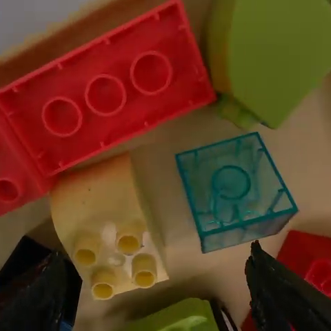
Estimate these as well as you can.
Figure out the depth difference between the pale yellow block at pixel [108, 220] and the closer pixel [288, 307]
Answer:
29 mm
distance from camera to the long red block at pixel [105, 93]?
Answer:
89 mm
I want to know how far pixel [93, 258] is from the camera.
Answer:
99 mm
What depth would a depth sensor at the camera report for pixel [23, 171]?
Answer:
87 mm
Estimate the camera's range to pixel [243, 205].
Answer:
98 mm
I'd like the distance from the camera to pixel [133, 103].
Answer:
91 mm
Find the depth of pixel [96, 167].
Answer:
104 mm
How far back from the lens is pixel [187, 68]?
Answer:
89 mm
